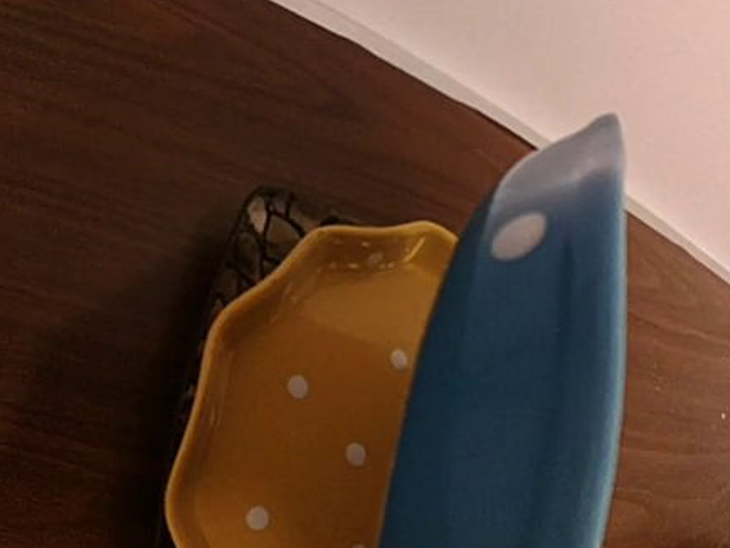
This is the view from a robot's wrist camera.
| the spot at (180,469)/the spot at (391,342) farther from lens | The spot at (391,342). |
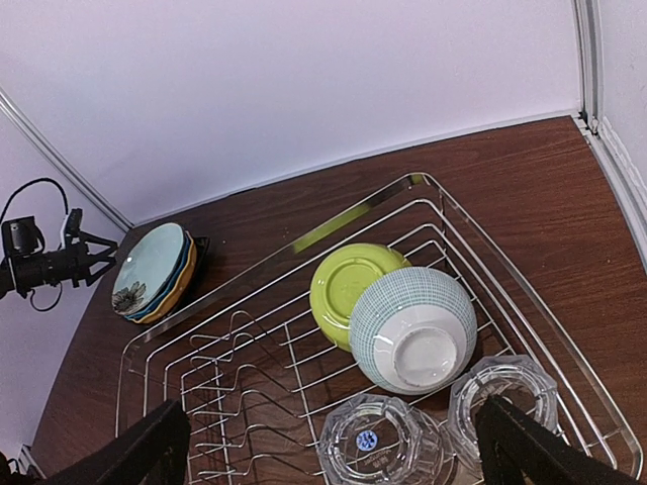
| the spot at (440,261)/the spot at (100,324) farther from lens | The spot at (100,324). |
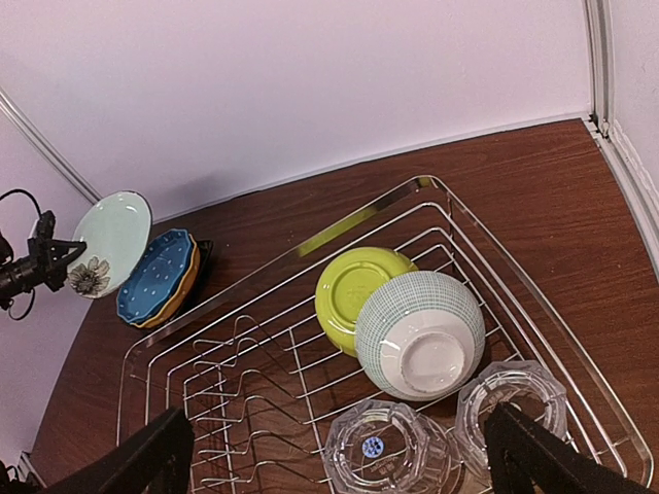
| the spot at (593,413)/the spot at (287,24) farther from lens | The spot at (287,24). |
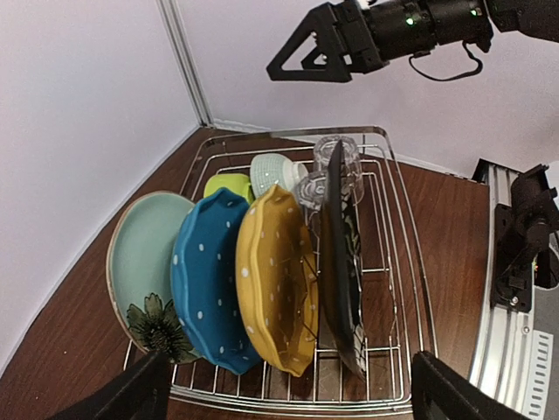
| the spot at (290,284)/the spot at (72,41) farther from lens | The spot at (72,41). |
